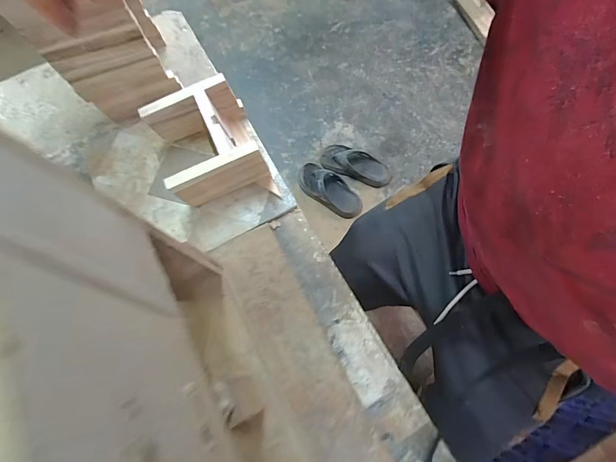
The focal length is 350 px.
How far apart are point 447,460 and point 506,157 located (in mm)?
432

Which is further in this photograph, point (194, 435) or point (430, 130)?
point (430, 130)

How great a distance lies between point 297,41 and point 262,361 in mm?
1480

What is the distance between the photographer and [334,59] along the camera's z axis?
1528 millimetres

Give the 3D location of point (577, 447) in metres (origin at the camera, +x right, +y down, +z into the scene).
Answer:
(0.612, 0.489, 0.740)

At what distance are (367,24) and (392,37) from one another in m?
0.139

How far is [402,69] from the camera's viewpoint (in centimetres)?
146.2

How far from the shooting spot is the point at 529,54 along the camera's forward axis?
0.709ft

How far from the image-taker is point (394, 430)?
1.608 feet

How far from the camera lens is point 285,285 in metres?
0.571

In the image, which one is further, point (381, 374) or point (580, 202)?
point (381, 374)

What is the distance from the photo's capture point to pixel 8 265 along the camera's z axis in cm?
16.6

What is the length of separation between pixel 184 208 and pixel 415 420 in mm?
503

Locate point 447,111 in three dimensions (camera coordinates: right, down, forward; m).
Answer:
(0.571, -0.482, 1.369)

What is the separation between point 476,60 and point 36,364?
5.578ft

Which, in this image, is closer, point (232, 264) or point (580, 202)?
point (580, 202)

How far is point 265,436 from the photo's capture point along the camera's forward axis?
1.528 feet

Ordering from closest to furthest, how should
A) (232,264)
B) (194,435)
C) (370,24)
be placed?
(194,435) < (232,264) < (370,24)

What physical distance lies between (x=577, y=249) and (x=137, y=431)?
0.272 m

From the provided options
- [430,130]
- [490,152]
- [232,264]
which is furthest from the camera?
[430,130]

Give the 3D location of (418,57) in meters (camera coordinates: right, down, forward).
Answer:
(0.485, -0.753, 1.477)

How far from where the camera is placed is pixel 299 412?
488 mm

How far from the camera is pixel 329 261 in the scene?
0.586m
